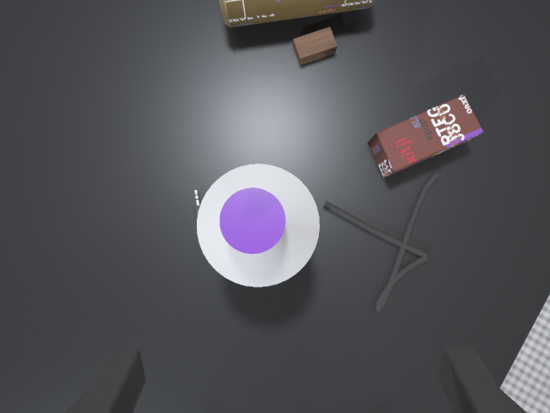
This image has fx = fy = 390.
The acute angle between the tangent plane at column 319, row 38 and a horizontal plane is 0 deg.
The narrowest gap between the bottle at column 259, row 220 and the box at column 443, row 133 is 73 millimeters.
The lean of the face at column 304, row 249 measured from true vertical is 37 deg.
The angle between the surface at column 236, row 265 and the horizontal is 53 deg.
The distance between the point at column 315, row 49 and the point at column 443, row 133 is 123 millimeters.
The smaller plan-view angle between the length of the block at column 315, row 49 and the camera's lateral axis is 19 deg.
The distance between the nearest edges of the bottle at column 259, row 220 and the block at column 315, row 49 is 108 millimeters.
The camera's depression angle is 85 deg.
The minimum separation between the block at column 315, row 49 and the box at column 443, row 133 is 82 millimeters.
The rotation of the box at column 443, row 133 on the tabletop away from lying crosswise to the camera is 24 deg.
